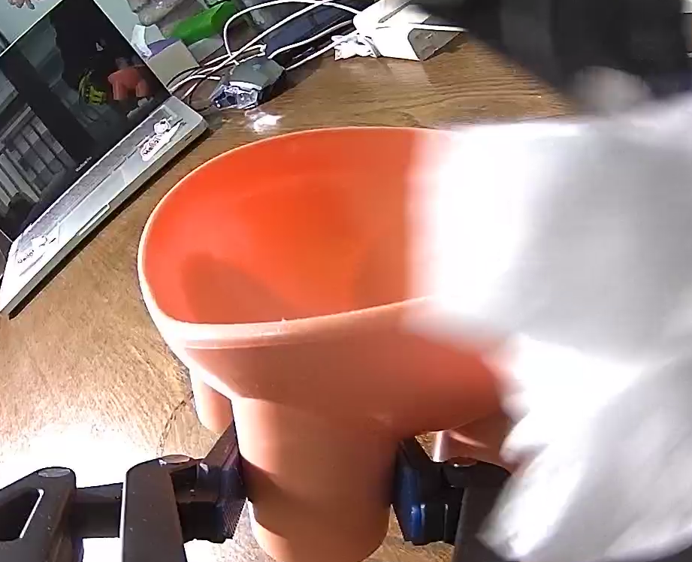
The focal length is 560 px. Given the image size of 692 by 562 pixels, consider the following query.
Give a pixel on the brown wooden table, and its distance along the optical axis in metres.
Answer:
(66, 375), 0.392 metres

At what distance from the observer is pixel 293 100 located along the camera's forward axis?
51.1 cm

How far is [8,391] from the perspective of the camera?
0.44m

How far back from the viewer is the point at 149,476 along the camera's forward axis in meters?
0.09

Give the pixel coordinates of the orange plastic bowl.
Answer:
(308,269)

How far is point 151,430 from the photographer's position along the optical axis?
0.966 ft

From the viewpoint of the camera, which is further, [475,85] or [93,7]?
[93,7]

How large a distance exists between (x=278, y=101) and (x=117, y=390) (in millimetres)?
322

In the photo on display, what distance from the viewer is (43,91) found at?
661mm

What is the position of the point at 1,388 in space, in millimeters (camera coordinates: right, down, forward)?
(-322, 99, 450)

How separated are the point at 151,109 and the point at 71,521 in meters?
0.75

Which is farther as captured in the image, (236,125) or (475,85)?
(236,125)

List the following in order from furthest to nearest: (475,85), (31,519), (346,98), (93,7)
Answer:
(93,7) > (346,98) > (475,85) > (31,519)

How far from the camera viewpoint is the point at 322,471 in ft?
0.34

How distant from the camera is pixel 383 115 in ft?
1.30

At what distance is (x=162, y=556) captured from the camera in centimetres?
6.8

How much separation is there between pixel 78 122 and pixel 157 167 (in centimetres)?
23.8

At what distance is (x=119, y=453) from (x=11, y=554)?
257 millimetres

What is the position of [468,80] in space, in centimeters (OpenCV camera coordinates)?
(8.6, -14.0, 37.1)
